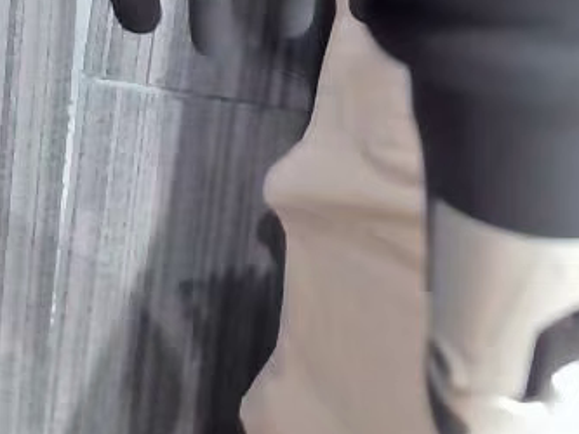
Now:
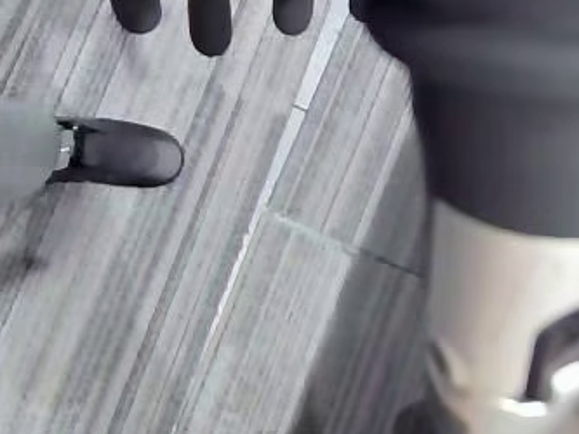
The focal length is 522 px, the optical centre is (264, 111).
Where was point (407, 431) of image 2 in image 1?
[268, 233]
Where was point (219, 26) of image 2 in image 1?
moved
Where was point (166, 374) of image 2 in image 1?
[28, 253]
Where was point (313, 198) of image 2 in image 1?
[130, 53]
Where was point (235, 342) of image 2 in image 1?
[91, 206]
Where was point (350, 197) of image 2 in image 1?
[167, 42]
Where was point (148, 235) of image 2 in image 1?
out of view
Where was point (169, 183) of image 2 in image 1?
out of view
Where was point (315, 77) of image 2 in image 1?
out of view
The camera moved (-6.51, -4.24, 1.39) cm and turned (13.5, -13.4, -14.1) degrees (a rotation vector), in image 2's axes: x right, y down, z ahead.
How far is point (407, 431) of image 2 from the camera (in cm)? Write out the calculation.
Same point in image 1: (268, 233)
Lens distortion: small
With the camera's turn undone = (268, 233) rotated by (-13.5, 13.4, 14.1) degrees = (348, 390)
Disparity in x = 348 - 407 = -59 px
Pixels from centre = 348 - 264 = 84 px
Depth = (focal length * move right - pixels from centre * move ahead) / disparity = (522 * (-6.51) - 84 * 1.39) / (-59) = (-3398.22 - 116.76) / (-59) = -3514.98 / (-59) = 59.6 cm
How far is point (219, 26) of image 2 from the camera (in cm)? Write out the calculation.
Same point in image 1: it moved, so can't triangulate
Depth by eye ~ 17.5 cm
